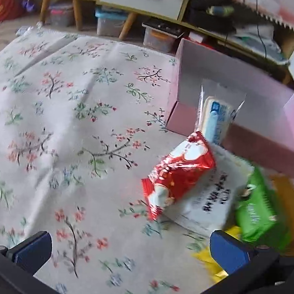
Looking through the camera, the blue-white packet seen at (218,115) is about 23.7 centimetres away.
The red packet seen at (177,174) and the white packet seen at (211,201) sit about 4.1 centimetres from each other.
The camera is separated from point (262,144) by 27.5 centimetres.
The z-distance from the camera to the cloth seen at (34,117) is 24.8 centimetres.
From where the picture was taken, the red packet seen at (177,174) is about 19.7 centimetres away.
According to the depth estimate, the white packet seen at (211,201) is 20.5 centimetres from the camera.
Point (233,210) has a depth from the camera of 21.1 centimetres.
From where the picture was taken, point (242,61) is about 101.0 centimetres away.
